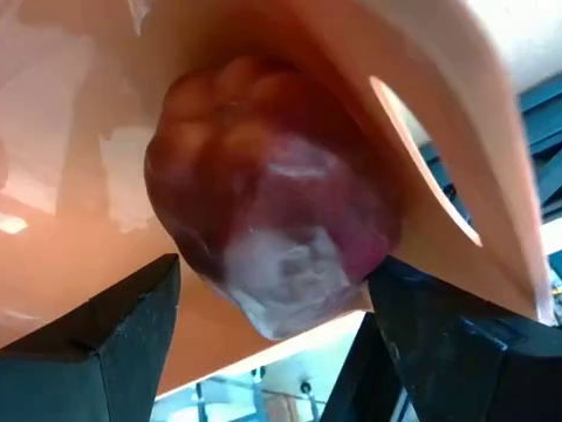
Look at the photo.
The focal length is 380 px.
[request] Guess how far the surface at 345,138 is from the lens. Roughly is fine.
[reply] I'd say 9 cm.
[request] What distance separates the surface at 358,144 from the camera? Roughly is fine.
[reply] Approximately 9 cm.
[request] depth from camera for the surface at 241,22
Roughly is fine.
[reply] 10 cm or so.
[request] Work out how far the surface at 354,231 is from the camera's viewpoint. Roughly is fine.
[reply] 10 cm.
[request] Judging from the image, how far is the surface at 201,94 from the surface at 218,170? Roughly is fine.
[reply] Roughly 2 cm in a straight line.
